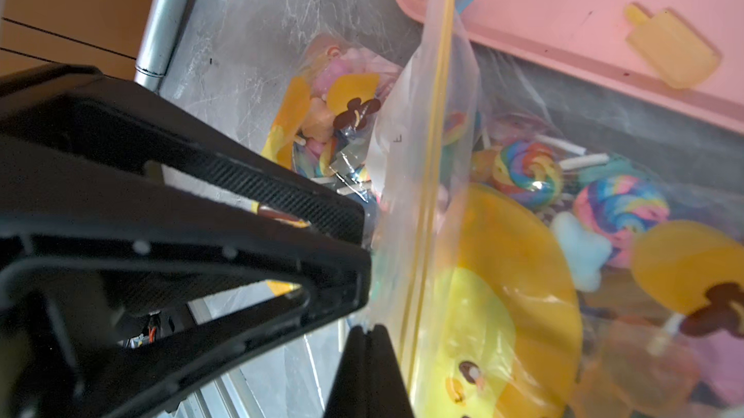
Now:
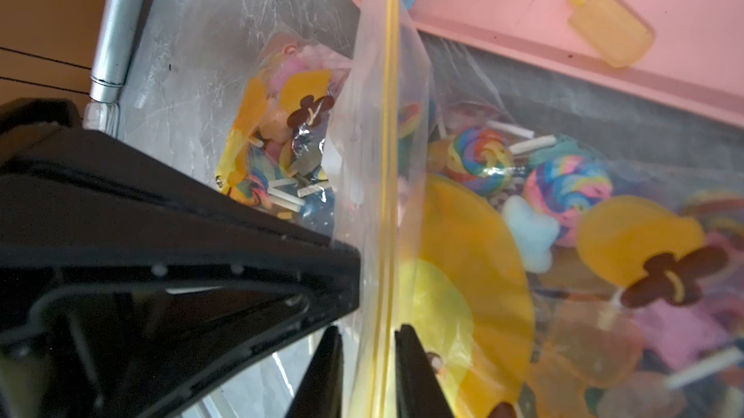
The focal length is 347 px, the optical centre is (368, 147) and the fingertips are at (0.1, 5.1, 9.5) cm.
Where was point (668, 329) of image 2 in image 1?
[725, 362]
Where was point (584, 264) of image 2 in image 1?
[639, 287]
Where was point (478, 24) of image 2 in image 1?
[529, 37]
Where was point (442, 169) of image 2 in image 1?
[487, 179]
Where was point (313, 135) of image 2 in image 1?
[357, 137]
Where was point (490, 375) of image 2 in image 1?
[531, 391]
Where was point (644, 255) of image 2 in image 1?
[706, 283]
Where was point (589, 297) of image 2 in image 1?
[639, 321]
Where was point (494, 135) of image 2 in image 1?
[543, 149]
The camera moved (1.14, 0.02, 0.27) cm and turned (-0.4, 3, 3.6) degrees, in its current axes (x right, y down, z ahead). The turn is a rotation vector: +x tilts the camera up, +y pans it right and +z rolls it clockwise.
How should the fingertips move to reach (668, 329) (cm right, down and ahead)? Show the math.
Match in image 1: (725, 362)
Lens distortion: small
With the camera's turn undone = (725, 362) rotated by (0.4, -3, -3.6) degrees = (700, 327)
Parallax in x = 700 − 668 = 32 px
Pixels from centre = 700 − 368 = 332 px
Depth = (focal length × move right − pixels from centre × move ahead) / parallax = (347 × 1.14 − 332 × 0.27) / 32 = (395.58 − 89.64) / 32 = 305.94 / 32 = 9.6 cm
Right of the camera ≈ 8.3 cm
Down from the camera ≈ 4.7 cm
Offset = (right, down, depth) − fingertips = (8.3, 4.7, 9.6) − (0.1, 5.1, 9.5) = (8.2, -0.4, 0.1) cm
Would closing now pinch that exact spot? no
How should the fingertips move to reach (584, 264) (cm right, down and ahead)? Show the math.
Match in image 1: (639, 287)
Lens distortion: small
With the camera's turn undone = (639, 287) rotated by (0.4, -3, -3.6) degrees = (618, 263)
Parallax in x = 618 − 584 = 34 px
Pixels from centre = 618 − 368 = 250 px
Depth = (focal length × move right − pixels from centre × move ahead) / parallax = (347 × 1.14 − 250 × 0.27) / 34 = (395.58 − 67.5) / 34 = 328.08 / 34 = 9.6 cm
Right of the camera ≈ 6.0 cm
Down from the camera ≈ 3.1 cm
Offset = (right, down, depth) − fingertips = (6.0, 3.1, 9.6) − (0.1, 5.1, 9.5) = (5.9, -2.0, 0.1) cm
Would closing now pinch that exact spot? no
